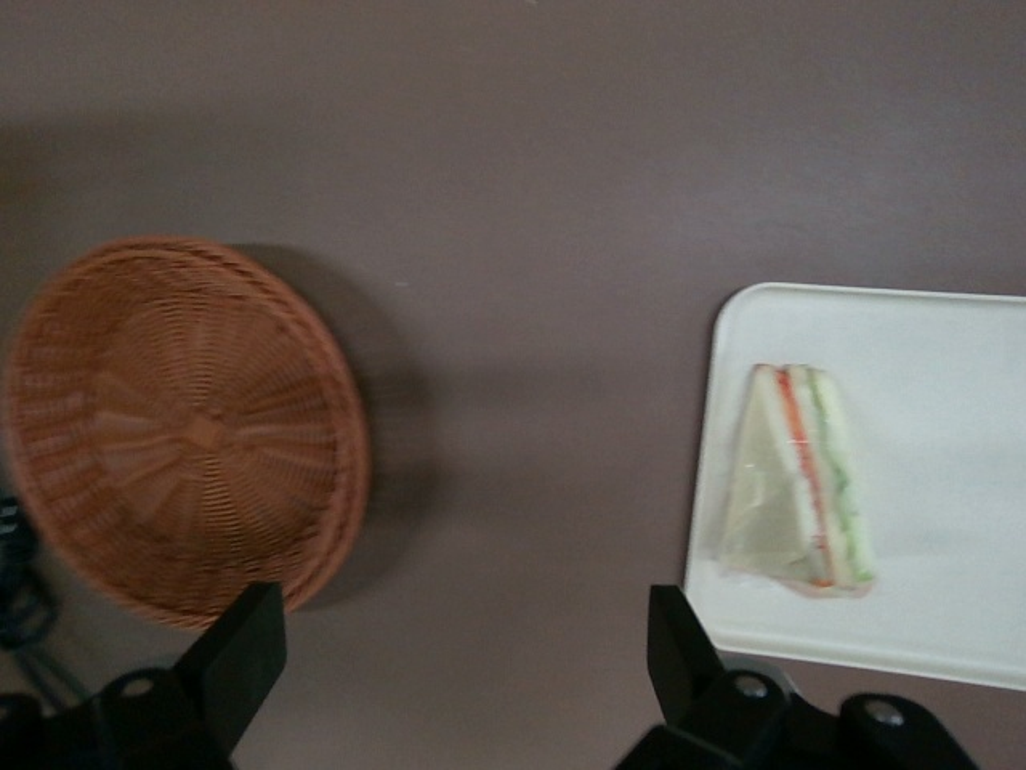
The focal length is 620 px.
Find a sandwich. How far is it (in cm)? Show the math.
Location: (795, 528)
Opposite edges: (793, 586), (826, 375)
Apparent span = sqrt((826 - 793)^2 + (586 - 375)^2) = 214 px
True span: about 14.3 cm
Distance = focal length * true span / apparent span = 620 * 14.3 / 214 = 41.4 cm
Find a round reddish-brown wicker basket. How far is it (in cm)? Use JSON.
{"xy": [186, 432], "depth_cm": 48.6}
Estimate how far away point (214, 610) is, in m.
0.473
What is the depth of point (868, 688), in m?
0.451
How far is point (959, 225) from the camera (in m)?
0.389
